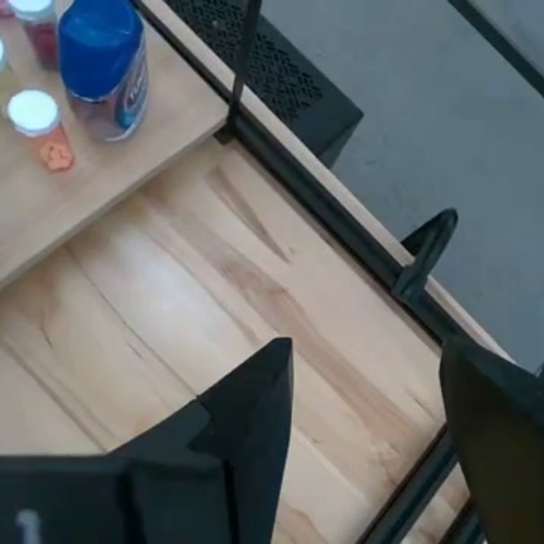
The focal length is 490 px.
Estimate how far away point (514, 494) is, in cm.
7.3
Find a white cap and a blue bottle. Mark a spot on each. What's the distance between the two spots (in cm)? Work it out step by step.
White cap: pixel (32, 106), depth ~ 28.9 cm
Blue bottle: pixel (98, 29), depth ~ 28.1 cm
Gap across the image ~ 6.0 cm
Depth gap = 28.9 - 28.1 = 0.8 cm
Total distance = sqrt(gap across the image**2 + depth gap**2) = sqrt(6.0**2 + 0.8**2) = 6.1 cm
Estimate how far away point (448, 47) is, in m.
1.679
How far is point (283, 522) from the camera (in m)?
0.368
